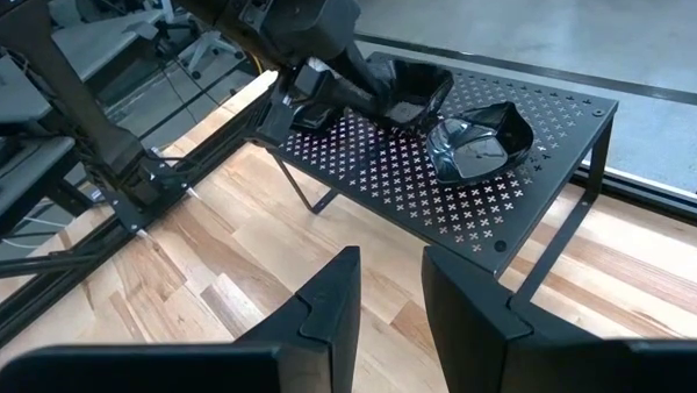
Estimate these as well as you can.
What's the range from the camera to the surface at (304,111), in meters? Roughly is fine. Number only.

0.45

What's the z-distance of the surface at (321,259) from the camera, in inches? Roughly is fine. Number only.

20

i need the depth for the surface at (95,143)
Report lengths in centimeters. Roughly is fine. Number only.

55

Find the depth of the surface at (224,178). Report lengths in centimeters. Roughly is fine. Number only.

70

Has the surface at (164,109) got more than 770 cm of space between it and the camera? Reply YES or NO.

NO

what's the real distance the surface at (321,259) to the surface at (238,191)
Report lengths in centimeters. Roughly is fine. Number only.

24

